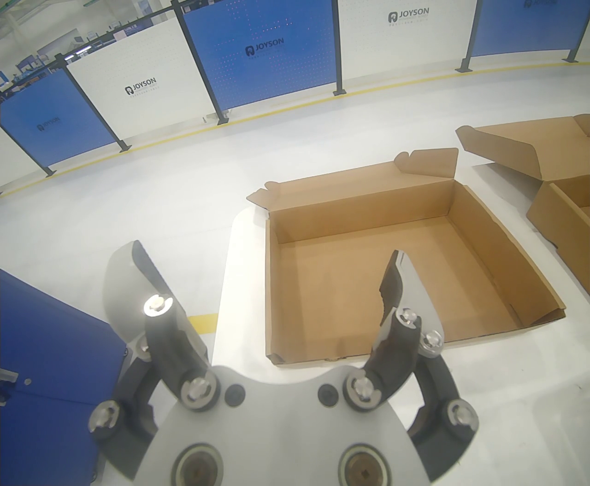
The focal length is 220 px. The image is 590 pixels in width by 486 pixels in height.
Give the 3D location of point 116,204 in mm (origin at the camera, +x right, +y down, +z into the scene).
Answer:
(-1764, -407, 2226)

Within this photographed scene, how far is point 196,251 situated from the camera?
1.55 metres

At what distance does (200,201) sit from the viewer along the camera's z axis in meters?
1.92

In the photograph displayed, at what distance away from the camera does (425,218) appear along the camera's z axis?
386 mm

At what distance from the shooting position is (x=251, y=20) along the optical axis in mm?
2127

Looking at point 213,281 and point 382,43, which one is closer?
point 213,281

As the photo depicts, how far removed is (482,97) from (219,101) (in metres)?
2.98

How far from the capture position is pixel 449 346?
26.3 cm

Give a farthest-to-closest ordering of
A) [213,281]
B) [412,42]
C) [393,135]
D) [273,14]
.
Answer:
[412,42] → [273,14] → [393,135] → [213,281]

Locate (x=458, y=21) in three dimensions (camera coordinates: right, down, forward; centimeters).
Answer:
(185.0, -239.2, 208.3)

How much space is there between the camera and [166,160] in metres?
2.61

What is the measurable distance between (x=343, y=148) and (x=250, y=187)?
34.76 inches

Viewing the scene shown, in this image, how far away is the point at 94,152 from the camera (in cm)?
331.7

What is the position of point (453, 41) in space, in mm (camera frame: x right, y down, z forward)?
(1894, -2298, 2259)

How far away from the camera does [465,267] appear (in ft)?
1.04

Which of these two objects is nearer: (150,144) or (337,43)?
(337,43)

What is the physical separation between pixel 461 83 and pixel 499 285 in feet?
10.60

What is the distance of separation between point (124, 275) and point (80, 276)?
222.0 cm

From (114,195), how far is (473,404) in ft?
10.13

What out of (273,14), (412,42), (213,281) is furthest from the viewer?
(412,42)

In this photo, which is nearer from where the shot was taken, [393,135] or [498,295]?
[498,295]

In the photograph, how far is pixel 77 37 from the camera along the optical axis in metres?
2.27

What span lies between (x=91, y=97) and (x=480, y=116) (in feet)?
14.52
